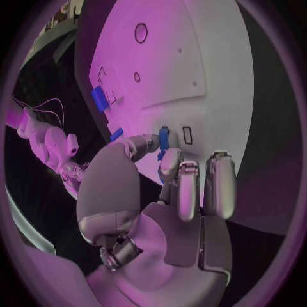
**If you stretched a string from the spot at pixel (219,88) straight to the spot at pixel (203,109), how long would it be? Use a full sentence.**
From the spot at pixel (219,88) to the spot at pixel (203,109) it is 2.7 cm.

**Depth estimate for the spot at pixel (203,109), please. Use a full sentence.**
In this image, the depth of the spot at pixel (203,109) is roughly 8.7 cm.

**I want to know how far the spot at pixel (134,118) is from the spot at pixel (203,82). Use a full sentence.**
The spot at pixel (134,118) and the spot at pixel (203,82) sit about 14.5 cm from each other.

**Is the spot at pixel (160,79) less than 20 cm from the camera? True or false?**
true

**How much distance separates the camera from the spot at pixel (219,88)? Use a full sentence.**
The distance from the camera to the spot at pixel (219,88) is 6.4 cm.

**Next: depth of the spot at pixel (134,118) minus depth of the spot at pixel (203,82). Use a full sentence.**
Depth-wise, the spot at pixel (134,118) exceeds the spot at pixel (203,82) by 11.2 cm.

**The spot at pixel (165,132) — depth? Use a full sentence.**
The camera sees the spot at pixel (165,132) at a depth of 12.7 cm.

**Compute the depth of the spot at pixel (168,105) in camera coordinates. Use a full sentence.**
The spot at pixel (168,105) has a depth from the camera of 11.3 cm.

